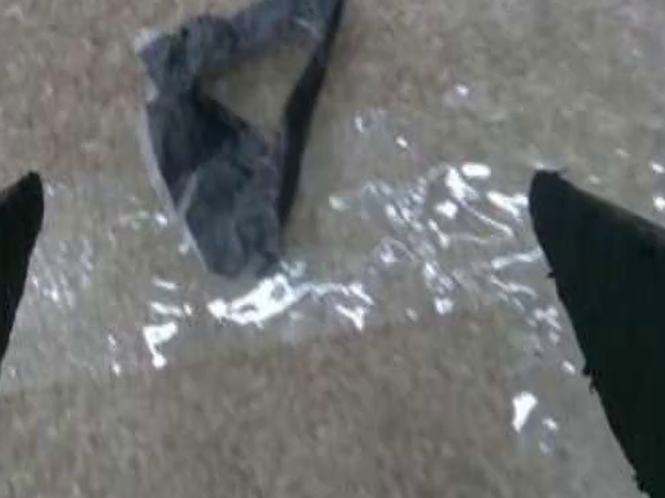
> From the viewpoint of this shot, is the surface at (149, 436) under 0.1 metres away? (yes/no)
No
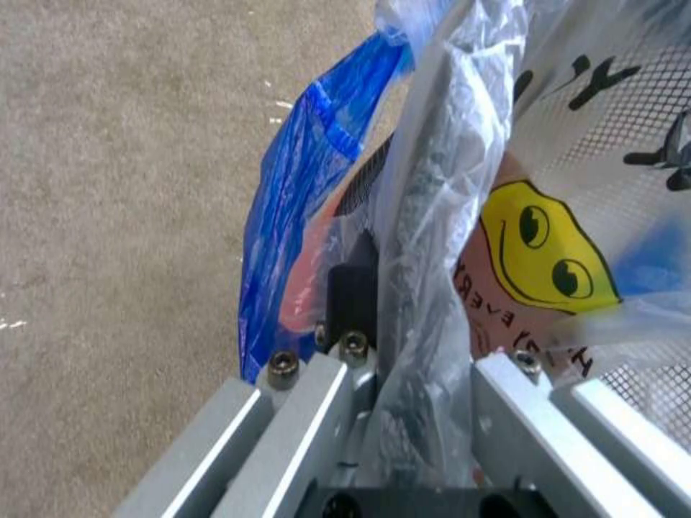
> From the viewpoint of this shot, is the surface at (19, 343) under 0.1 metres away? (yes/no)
No
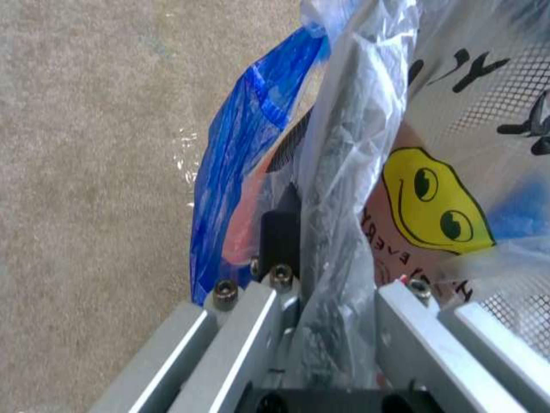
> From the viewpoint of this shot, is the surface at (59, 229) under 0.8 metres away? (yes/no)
Yes
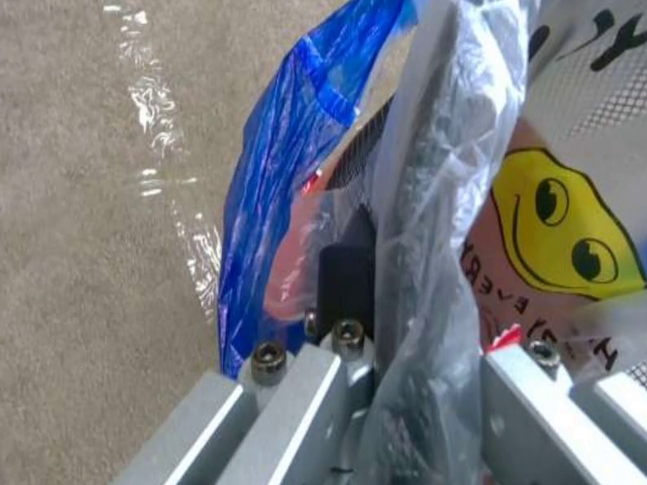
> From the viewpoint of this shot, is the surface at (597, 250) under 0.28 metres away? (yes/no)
Yes
